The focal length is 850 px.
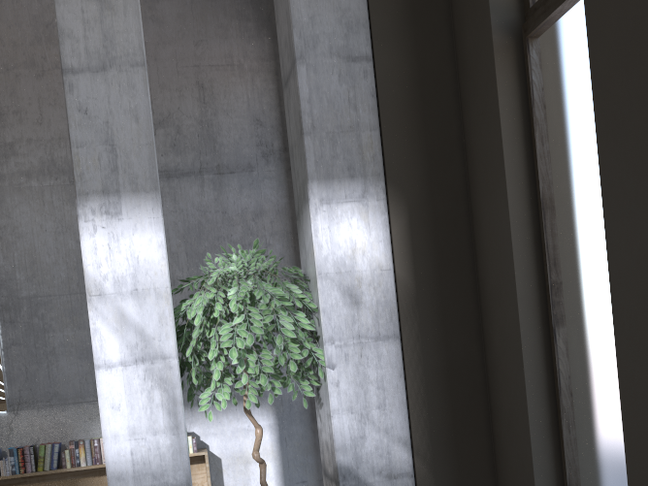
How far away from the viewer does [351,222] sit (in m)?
4.45

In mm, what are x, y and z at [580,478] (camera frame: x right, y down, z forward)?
(1210, 1101, 3876)

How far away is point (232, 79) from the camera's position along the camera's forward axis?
796cm

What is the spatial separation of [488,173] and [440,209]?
14.1 inches

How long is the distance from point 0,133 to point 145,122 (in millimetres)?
3733

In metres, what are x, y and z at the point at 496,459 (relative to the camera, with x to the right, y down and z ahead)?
(0.91, 1.14, 4.38)

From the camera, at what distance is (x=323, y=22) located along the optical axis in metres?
4.56

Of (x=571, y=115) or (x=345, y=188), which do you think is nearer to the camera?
(x=571, y=115)

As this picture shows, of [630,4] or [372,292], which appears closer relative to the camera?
[630,4]

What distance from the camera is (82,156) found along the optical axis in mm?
4264

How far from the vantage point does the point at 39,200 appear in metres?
7.52

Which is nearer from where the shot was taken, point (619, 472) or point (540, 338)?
point (619, 472)

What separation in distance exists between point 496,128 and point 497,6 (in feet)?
1.82

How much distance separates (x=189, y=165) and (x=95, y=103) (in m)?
3.47

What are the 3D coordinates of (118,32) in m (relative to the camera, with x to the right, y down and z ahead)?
(-1.00, -1.01, 4.38)

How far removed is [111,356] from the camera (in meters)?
4.15

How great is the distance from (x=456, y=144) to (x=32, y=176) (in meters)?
4.35

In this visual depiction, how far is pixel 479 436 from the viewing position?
4407mm

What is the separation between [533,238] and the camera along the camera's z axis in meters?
4.07

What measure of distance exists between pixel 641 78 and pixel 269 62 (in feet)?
17.9

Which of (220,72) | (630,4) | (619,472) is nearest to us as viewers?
(630,4)

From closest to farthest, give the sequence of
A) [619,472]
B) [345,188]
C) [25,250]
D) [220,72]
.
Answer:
[619,472] → [345,188] → [25,250] → [220,72]

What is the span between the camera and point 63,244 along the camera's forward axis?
750cm
